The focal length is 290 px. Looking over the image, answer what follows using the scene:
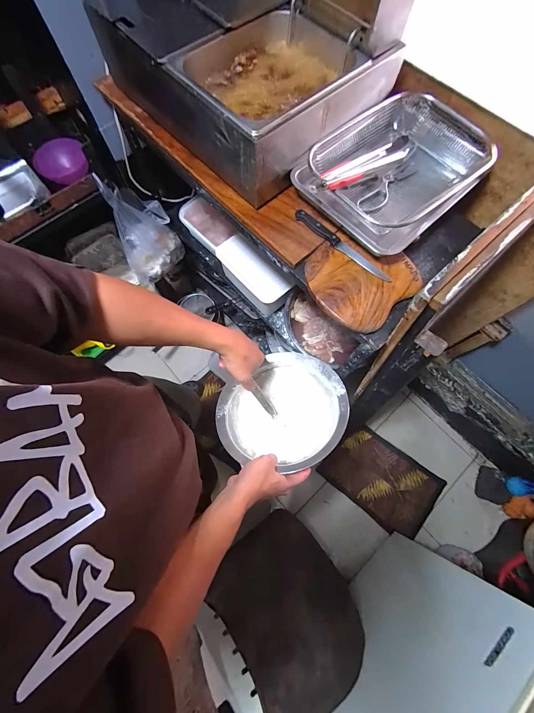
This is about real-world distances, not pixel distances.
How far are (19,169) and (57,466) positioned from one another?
0.88 meters

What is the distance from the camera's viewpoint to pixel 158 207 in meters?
1.03

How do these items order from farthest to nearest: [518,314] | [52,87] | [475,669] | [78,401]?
[518,314] > [52,87] > [475,669] > [78,401]

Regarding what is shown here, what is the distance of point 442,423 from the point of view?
141.2cm

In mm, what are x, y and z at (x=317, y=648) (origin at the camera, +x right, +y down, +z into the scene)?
(131, 758, 750)

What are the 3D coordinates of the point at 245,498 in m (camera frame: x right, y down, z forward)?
(-0.033, 0.218, 0.442)

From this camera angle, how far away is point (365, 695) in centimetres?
73.5

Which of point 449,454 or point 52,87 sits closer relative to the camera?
point 52,87

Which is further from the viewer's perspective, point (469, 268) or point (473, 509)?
point (473, 509)

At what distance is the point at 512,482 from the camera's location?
4.053ft

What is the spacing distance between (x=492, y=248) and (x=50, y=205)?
1024 mm

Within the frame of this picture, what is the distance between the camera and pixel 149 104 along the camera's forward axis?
76.4cm

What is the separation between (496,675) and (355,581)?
0.61 metres

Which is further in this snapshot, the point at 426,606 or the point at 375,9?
the point at 426,606

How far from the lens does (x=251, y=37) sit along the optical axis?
63.9 centimetres

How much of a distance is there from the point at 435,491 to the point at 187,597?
4.412 ft

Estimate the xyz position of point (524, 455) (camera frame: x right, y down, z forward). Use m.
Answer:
(1.033, 0.395, 1.158)

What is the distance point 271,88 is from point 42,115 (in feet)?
2.73

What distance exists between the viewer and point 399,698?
0.68 m

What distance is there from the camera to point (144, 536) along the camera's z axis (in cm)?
31.3

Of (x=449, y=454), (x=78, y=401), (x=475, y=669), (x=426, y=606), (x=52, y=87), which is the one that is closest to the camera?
(x=78, y=401)

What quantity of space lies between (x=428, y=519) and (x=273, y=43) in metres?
1.72

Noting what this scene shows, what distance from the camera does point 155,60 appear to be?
0.57 meters
